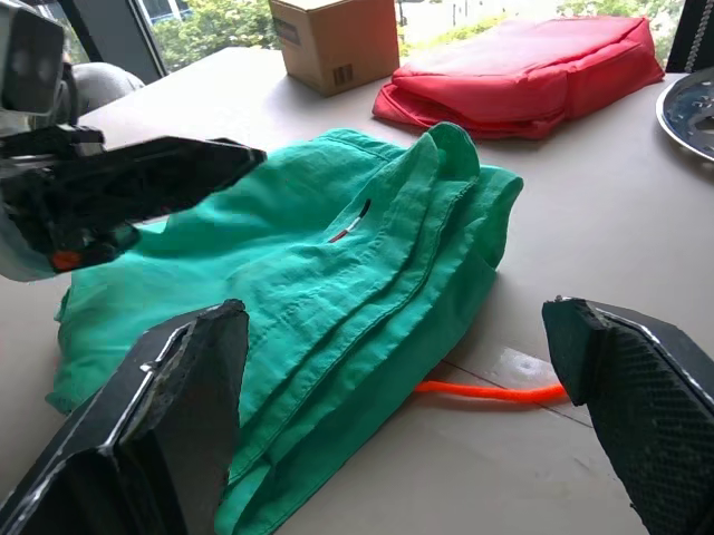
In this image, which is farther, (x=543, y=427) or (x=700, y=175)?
(x=700, y=175)

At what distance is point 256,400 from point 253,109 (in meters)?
0.391

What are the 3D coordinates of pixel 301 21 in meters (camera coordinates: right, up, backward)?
(-0.056, 0.262, -0.468)

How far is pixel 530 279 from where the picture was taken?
246 millimetres

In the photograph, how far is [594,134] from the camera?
14.00 inches

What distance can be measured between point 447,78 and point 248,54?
0.406 meters

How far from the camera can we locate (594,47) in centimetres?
39.4

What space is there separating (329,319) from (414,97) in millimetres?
306

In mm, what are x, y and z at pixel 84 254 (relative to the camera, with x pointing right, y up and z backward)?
(-132, 6, -214)

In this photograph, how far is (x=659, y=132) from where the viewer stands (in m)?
0.342

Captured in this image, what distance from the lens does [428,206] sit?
0.246m

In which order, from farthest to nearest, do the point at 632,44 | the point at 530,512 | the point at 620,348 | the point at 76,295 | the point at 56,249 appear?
1. the point at 632,44
2. the point at 76,295
3. the point at 56,249
4. the point at 530,512
5. the point at 620,348

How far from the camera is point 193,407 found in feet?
0.222

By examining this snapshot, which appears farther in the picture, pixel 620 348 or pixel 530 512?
pixel 530 512

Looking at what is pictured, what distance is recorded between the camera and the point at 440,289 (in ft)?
0.712

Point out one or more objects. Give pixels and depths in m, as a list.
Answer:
- orange drawstring (491,390): 0.198 m

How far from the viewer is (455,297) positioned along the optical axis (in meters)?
0.223

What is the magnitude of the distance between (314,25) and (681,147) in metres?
0.356
